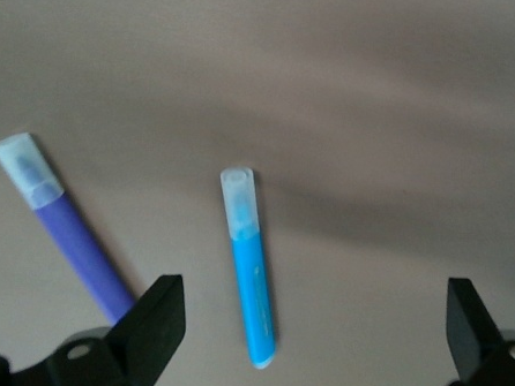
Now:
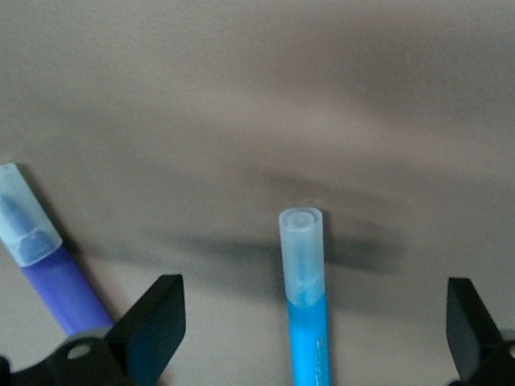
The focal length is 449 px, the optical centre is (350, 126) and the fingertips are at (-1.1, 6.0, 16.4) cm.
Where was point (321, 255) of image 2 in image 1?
[254, 201]
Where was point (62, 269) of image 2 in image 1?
[64, 213]
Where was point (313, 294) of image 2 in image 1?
[249, 231]
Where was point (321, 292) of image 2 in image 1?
[256, 229]
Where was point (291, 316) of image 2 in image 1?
[234, 246]
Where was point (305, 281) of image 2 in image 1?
[242, 222]
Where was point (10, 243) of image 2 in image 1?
[26, 191]
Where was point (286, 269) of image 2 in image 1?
[228, 212]
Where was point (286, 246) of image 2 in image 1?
[227, 195]
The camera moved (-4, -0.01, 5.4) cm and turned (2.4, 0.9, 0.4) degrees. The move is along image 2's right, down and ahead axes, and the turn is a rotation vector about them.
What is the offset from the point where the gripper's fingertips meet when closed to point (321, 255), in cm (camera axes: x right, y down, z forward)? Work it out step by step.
In image 1: (254, 201)
Lens distortion: small
Without the rotation = (254, 201) rotated by (-2.4, -0.9, -0.4) degrees = (246, 221)
Shift in x = 246 - 321 = -75 px
Pixels from centre = 246 - 350 = -104 px
Depth = (focal length · move right - pixels from centre · move ahead) / shift = (449 · (-4) - (-104) · 5.4) / (-75) = (-1796 - (-561.6)) / (-75) = -1234.4 / (-75) = 16.5 cm
Right of the camera = (x - centre x) · depth / focal length = (321 - 350) · 16.5 / 449 = -1.1 cm
Down from the camera = (y - centre y) · depth / focal length = (255 - 126) · 16.5 / 449 = 4.7 cm
From the fingertips = (right, down, depth) - fingertips = (-1.1, 4.7, 16.5) - (-1.1, 6.0, 16.4) = (0.0, -1.3, 0.1) cm
Would the fingertips close on that exact spot? maybe
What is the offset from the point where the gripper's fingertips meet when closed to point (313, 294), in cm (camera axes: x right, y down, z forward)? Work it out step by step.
In image 1: (249, 231)
Lens distortion: small
Without the rotation = (249, 231) rotated by (-2.4, -0.9, -0.4) degrees = (241, 252)
Shift in x = 241 - 313 = -72 px
Pixels from centre = 241 - 350 = -109 px
Depth = (focal length · move right - pixels from centre · move ahead) / shift = (449 · (-4) - (-109) · 5.4) / (-72) = (-1796 - (-588.6)) / (-72) = -1207.4 / (-72) = 16.8 cm
Right of the camera = (x - centre x) · depth / focal length = (313 - 350) · 16.8 / 449 = -1.4 cm
Down from the camera = (y - centre y) · depth / focal length = (294 - 126) · 16.8 / 449 = 6.3 cm
From the fingertips = (right, down, depth) - fingertips = (-1.4, 6.3, 16.8) - (-1.1, 6.0, 16.4) = (-0.3, 0.3, 0.4) cm
Would the fingertips close on that exact spot? yes
